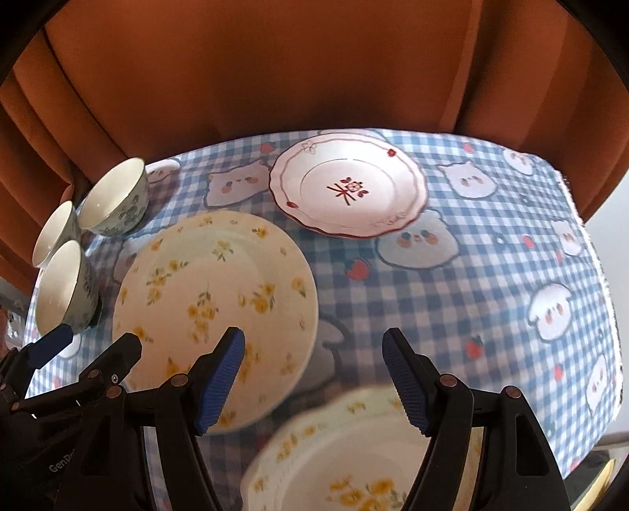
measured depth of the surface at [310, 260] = 239 millimeters
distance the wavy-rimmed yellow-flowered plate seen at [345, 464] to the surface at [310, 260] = 186 millimeters
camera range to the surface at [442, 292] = 216 millimeters
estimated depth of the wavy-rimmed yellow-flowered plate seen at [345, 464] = 134 millimeters
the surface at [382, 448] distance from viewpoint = 137 millimeters
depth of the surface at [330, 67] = 243 millimeters
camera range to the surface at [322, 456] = 139 millimeters
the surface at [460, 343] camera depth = 191 millimeters
